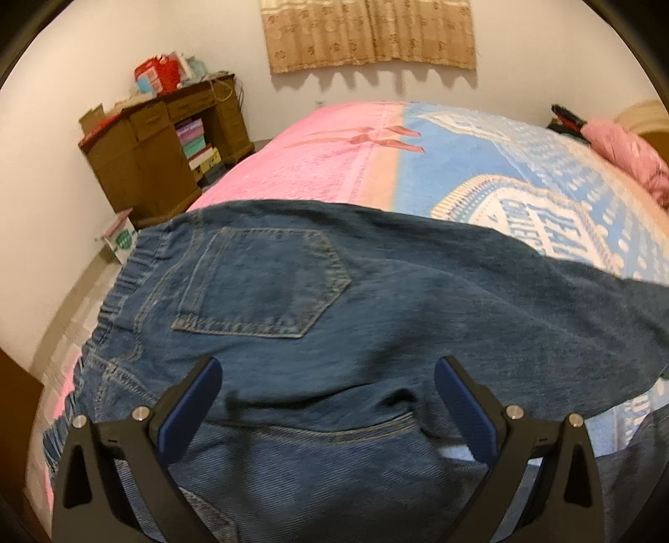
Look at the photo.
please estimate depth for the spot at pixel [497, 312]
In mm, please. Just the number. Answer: 173
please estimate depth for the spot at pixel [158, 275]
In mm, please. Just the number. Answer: 229
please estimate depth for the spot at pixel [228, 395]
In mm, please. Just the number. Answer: 149
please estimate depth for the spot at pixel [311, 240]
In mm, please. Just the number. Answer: 243
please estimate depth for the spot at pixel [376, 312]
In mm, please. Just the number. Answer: 189
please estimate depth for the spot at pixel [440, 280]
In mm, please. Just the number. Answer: 198
